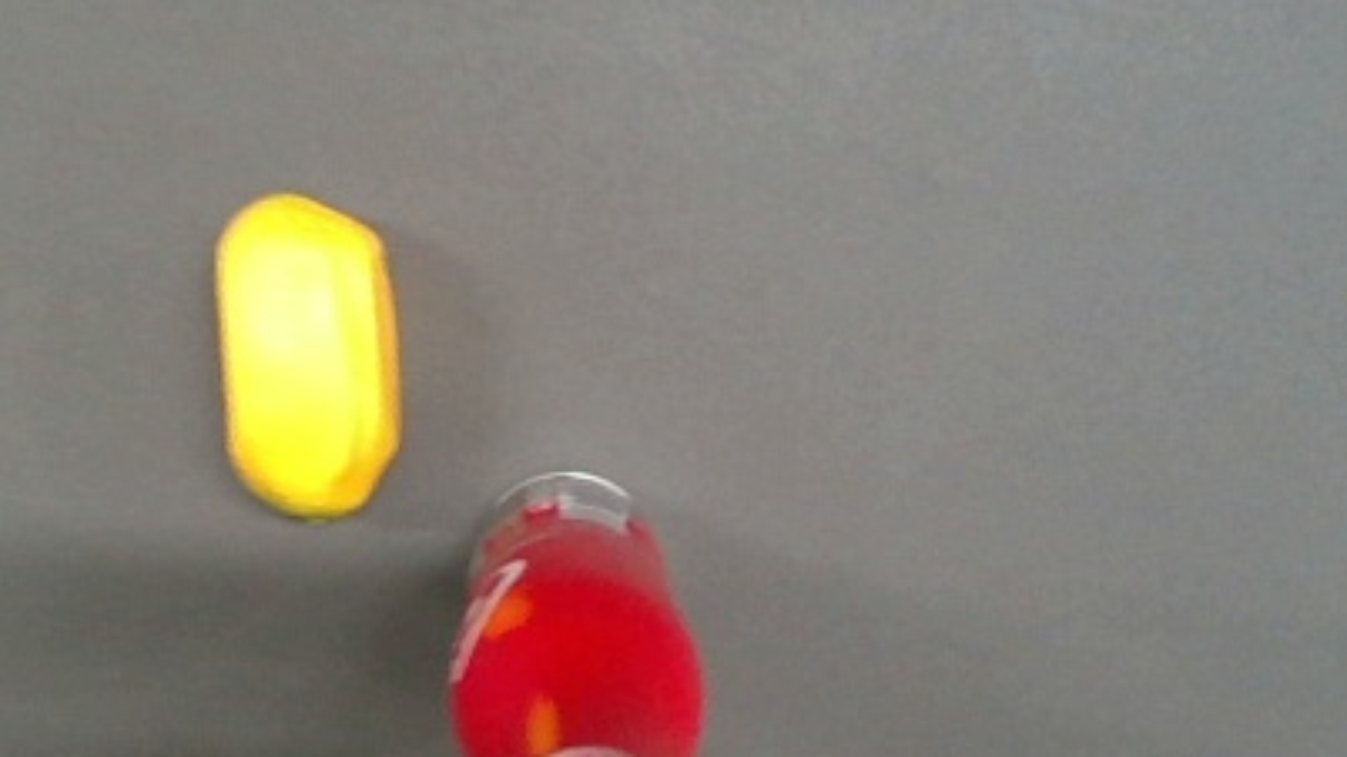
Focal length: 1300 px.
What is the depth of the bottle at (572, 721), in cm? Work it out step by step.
True size ≈ 4.3 cm
Opposite edges: (457, 721), (701, 721)
Apparent size = 701 − 457 = 244 px
Depth = focal length × true size / apparent size = 1300 × 4.3 / 244 = 22.9 cm
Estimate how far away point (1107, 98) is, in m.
0.340
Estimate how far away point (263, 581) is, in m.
0.364
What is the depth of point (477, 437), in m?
0.357
